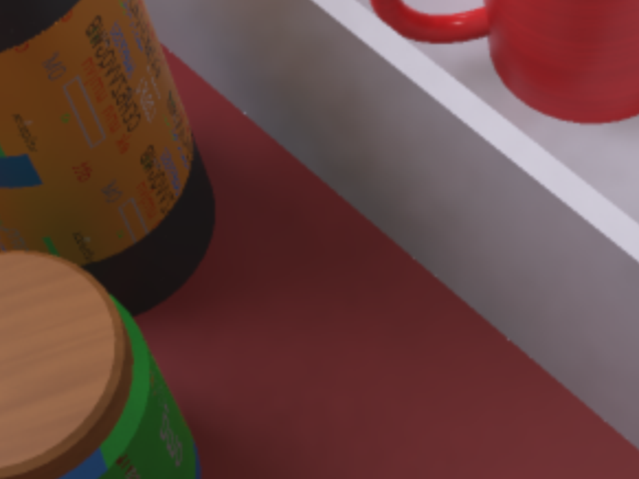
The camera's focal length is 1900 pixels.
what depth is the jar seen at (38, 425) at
The jar seen at (38, 425) sits about 49.7 cm away.
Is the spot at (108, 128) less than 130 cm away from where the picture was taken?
yep
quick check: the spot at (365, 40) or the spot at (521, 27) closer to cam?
The spot at (365, 40) is closest.
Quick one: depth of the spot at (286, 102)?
Its depth is about 60.5 cm.
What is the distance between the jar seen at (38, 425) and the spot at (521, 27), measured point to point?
The distance is about 20.1 cm.
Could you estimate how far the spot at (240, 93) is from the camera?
Approximately 63.8 cm.
